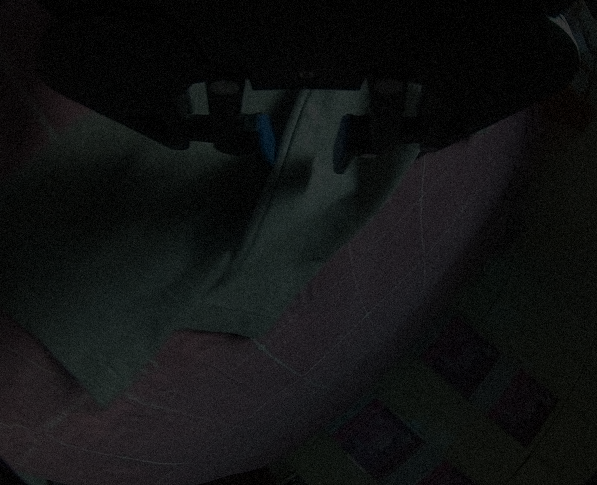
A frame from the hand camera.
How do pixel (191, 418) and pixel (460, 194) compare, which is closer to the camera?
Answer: Pixel (191, 418)
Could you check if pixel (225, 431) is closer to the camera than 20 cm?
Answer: No
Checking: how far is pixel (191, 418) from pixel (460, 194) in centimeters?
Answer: 60.4 cm
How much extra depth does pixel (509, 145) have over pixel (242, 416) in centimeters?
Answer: 23.4 cm
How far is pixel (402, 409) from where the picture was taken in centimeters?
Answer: 142.1 cm
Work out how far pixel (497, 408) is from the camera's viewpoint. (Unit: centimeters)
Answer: 118.5 cm
